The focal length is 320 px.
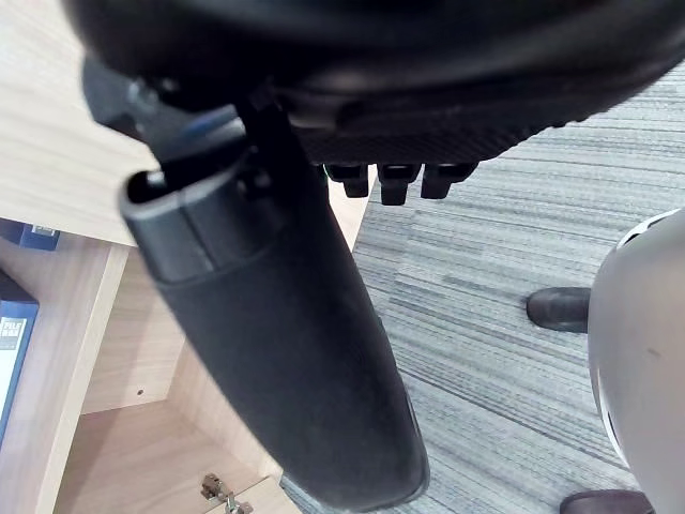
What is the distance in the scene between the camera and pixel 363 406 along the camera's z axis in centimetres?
6.2

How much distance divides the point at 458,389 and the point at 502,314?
152mm

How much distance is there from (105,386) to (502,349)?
78.8cm

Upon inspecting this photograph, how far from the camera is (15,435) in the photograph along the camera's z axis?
0.366 metres

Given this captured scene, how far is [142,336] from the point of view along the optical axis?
71.6 centimetres

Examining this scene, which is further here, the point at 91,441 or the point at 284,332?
the point at 91,441

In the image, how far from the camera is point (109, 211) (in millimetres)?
290

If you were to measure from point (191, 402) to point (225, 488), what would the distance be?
246mm

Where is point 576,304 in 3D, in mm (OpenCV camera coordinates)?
(347, 68, 494)

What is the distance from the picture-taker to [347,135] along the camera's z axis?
60 millimetres

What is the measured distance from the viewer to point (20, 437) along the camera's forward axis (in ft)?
1.180

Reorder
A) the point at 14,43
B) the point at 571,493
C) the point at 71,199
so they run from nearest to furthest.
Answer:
the point at 14,43, the point at 71,199, the point at 571,493

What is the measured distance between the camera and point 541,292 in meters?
0.531

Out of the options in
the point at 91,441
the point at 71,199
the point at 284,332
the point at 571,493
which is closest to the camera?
the point at 284,332

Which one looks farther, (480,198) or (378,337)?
(480,198)

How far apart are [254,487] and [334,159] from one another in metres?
0.734

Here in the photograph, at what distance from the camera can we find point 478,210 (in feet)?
1.987

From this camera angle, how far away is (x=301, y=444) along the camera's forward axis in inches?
2.45

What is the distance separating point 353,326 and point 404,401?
0.027 metres

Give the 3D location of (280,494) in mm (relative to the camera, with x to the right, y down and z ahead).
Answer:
(-133, 457, 632)

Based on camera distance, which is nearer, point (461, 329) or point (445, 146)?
point (445, 146)

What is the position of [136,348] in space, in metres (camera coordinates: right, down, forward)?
(-0.468, 0.194, 0.712)

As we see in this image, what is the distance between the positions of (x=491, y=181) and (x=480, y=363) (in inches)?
13.02
